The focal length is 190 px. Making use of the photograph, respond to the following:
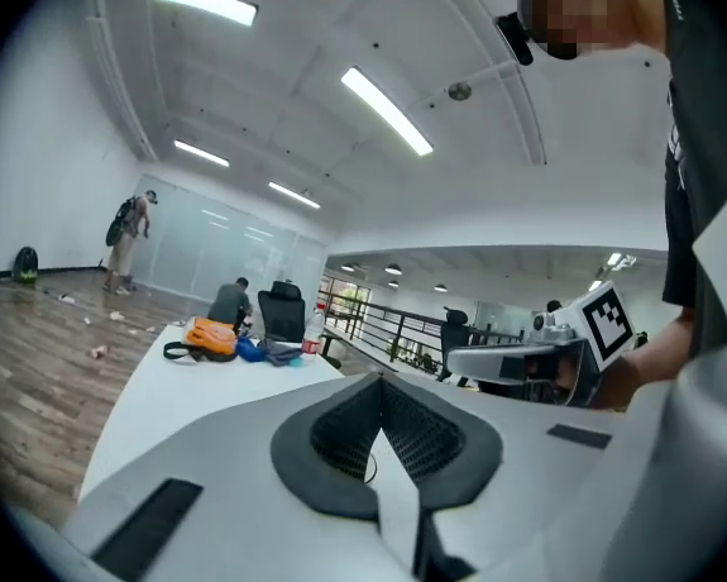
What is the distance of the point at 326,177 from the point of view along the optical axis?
14.381ft

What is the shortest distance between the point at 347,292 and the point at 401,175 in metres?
3.698

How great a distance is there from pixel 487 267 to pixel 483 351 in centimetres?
538.6

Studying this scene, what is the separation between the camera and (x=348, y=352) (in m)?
3.788

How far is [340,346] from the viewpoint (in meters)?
4.091

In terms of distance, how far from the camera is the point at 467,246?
2.553 meters

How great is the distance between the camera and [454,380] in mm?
1415

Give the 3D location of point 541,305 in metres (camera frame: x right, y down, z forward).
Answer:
(4.143, 0.398, 3.397)

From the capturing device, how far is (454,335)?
1.667 meters

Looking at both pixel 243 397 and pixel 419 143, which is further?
pixel 419 143

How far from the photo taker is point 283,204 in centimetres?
492.1

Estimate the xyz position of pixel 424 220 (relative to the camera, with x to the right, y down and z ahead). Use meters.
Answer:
(1.119, -1.308, 3.290)

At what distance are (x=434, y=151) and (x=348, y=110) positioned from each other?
5.302 ft

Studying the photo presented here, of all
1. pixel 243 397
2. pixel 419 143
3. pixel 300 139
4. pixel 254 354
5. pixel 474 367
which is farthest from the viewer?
pixel 300 139

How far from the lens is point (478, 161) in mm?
2485

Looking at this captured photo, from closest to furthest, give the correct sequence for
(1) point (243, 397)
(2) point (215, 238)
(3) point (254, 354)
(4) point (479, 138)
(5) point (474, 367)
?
(5) point (474, 367) < (1) point (243, 397) < (3) point (254, 354) < (4) point (479, 138) < (2) point (215, 238)

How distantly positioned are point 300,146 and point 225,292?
11.029ft

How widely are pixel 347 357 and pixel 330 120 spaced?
4325mm

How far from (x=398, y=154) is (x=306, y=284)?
4.117 meters

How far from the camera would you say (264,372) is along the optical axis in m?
0.539

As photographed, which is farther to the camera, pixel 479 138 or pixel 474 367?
pixel 479 138

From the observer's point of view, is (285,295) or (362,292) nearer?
(285,295)

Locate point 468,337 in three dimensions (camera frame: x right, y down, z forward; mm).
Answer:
(1068, 487, 1769)
